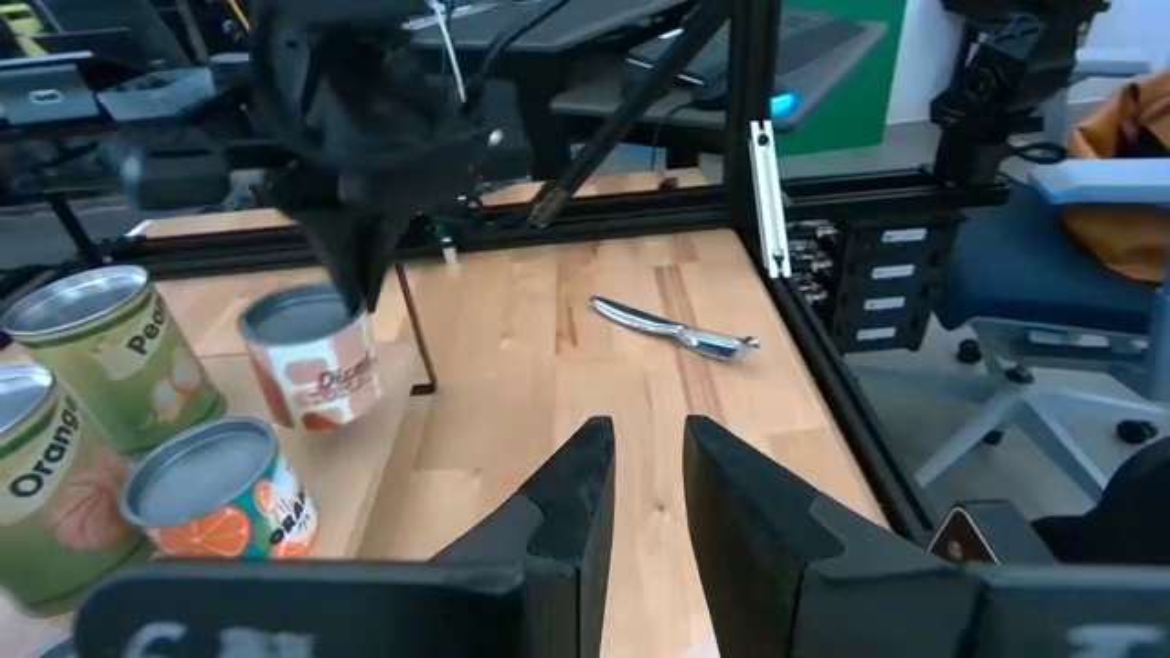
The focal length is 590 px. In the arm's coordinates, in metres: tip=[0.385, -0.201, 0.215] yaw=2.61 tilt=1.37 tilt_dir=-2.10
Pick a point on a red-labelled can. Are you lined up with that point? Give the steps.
Red-labelled can: at (311, 339)
Spot straight below the gripper: below the image
Error right in the image ≈ -0.153 m
Error up in the image ≈ 0.170 m
Image right, in the arm's axes = (cos(yaw), sin(yaw)) = (cos(2.61), sin(2.61)) = (-0.862, 0.507)
Image up, in the arm's axes = (-sin(yaw), cos(yaw)) = (-0.507, -0.862)
Move = error right × image right + error up × image up = -0.153 × (-0.862, 0.507) + 0.170 × (-0.507, -0.862) = (0.046, -0.224) m
New position = tip + move = (0.385, -0.201) + (0.046, -0.224) = (0.431, -0.425) m
Length of the move = √(0.046² + (-0.224)²) = 0.229 m
Lined up (within 0.02 m)? 0.229 ≥ 0.02, so no
